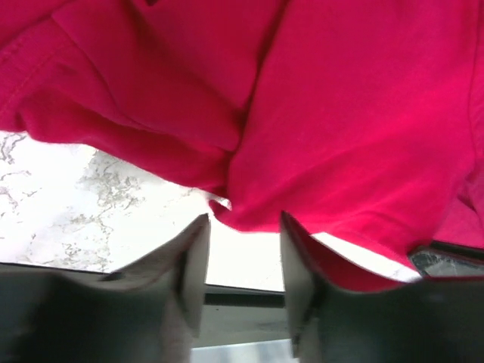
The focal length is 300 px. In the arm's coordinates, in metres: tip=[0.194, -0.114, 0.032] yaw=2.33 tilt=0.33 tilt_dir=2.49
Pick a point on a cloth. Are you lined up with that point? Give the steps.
Cloth: pixel (331, 113)
Spot straight below the gripper: (240, 212)
Offset right in the image ~ 0.046 m
Offset up in the image ~ 0.046 m
Image right, in the arm's axes = (cos(yaw), sin(yaw)) = (cos(2.33), sin(2.33)) = (-0.688, 0.725)
Image up, in the arm's axes = (-sin(yaw), cos(yaw)) = (-0.725, -0.688)
Move = offset right * image right + offset up * image up = 0.046 * (-0.688, 0.725) + 0.046 * (-0.725, -0.688) = (-0.065, 0.002) m
New position = tip + move = (0.194, -0.114) + (-0.065, 0.002) = (0.129, -0.112) m
Distance to move = sqrt((-0.065)**2 + 0.002**2) = 0.065 m
Lined up (within 0.02 m)? 0.065 >= 0.02, so no
